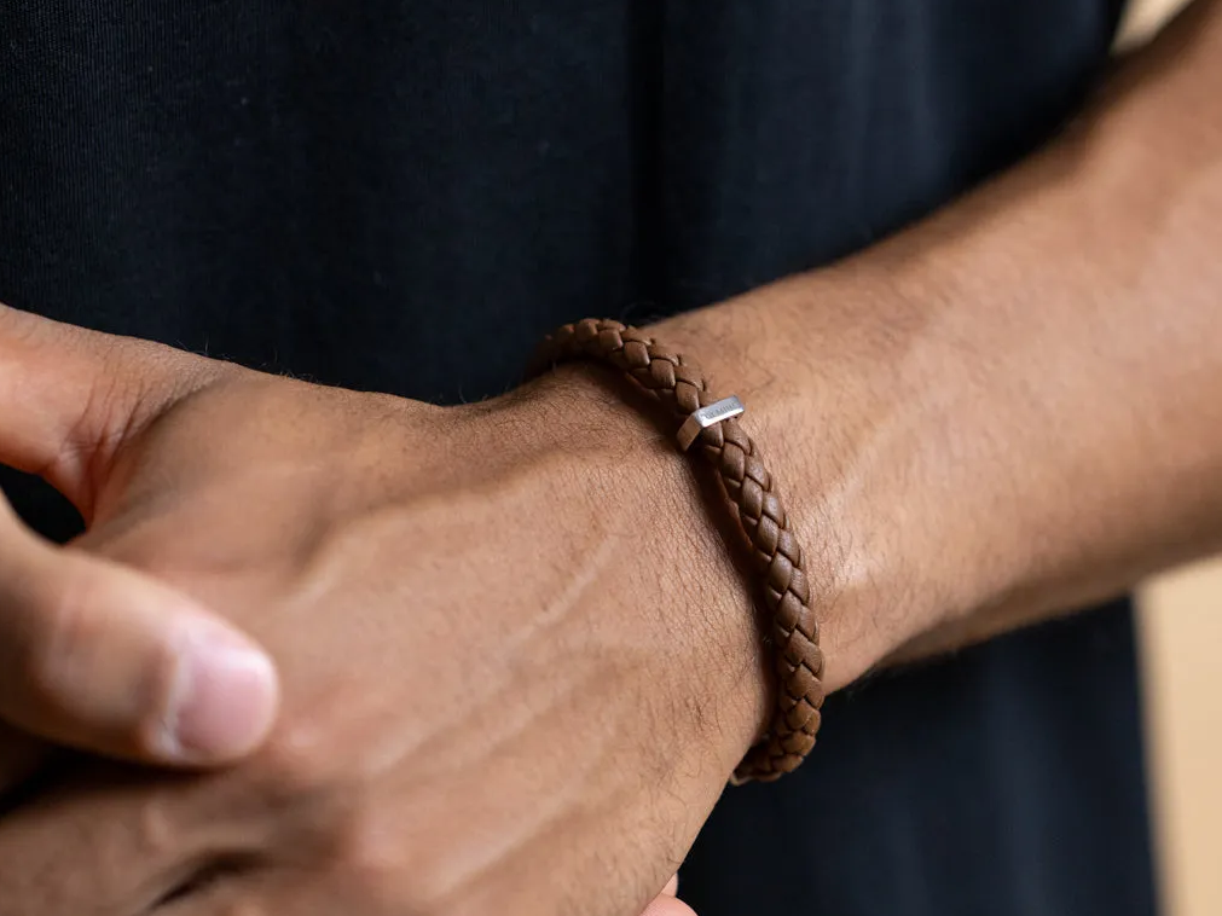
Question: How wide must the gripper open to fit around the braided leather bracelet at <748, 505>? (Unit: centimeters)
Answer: 0.6 centimeters

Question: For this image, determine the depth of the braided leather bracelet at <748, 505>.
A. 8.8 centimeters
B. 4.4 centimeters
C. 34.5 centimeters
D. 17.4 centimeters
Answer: C

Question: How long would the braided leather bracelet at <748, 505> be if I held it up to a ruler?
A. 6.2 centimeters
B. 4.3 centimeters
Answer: A

